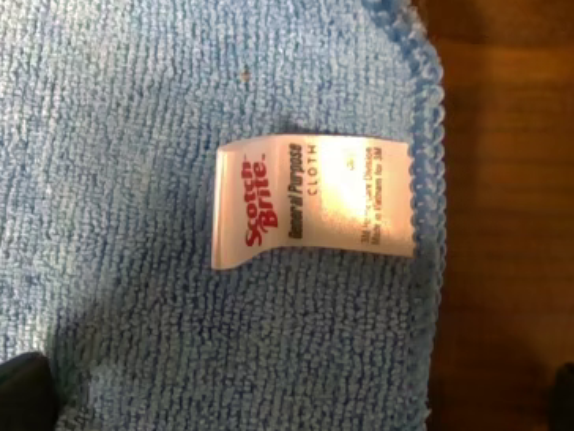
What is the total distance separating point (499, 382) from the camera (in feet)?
0.317

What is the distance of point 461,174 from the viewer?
0.325ft

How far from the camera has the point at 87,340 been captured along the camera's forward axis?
0.096m

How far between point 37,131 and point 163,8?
0.034m

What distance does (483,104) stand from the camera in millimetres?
99

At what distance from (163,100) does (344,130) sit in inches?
1.37

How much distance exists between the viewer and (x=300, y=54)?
9.1 centimetres

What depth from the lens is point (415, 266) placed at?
8.9 cm

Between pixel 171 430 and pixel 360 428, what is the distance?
0.114ft

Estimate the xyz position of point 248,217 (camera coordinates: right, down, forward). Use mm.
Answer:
(-6, 0, 87)

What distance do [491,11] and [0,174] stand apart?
0.333ft

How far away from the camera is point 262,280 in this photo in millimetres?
94

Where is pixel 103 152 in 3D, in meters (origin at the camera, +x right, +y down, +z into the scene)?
(-0.035, -0.012, 0.098)

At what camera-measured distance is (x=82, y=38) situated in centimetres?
10.0

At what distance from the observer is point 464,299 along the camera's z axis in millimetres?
98

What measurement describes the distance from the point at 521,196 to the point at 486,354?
0.031 meters

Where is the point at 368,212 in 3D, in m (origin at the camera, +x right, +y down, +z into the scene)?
(0.014, -0.001, 0.088)

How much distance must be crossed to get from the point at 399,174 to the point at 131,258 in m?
0.051
